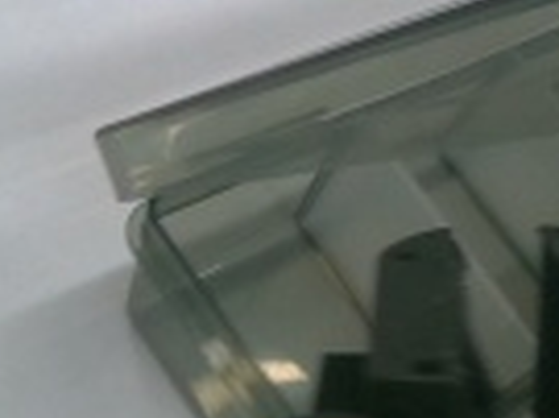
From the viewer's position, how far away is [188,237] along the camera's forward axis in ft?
0.664

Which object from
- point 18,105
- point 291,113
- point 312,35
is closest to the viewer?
point 291,113

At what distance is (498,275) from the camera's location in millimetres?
222

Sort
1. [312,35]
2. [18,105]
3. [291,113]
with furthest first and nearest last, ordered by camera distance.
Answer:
[312,35], [18,105], [291,113]

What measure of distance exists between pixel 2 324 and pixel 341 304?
7.1 cm

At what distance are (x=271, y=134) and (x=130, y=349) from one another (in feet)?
0.175

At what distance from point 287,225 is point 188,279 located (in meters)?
0.060

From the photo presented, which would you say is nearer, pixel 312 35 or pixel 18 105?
pixel 18 105

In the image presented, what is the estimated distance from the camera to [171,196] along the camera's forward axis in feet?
0.530

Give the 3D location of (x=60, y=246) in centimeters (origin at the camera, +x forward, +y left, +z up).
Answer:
(19.6, 4.5, -0.8)

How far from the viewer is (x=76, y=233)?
7.81 inches

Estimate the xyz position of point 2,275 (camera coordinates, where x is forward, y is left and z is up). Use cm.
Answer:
(18.9, 5.5, -1.4)

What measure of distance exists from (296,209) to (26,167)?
5.9 cm

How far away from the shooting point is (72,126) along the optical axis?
0.212 meters

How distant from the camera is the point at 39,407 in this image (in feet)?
0.579

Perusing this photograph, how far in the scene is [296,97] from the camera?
17.6cm

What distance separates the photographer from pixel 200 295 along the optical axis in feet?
0.501

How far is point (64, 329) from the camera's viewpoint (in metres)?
0.186

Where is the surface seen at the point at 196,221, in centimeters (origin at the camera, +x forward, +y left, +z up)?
(20.5, 1.8, -0.3)

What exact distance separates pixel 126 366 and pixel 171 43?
8.7cm

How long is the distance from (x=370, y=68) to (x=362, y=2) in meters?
0.090
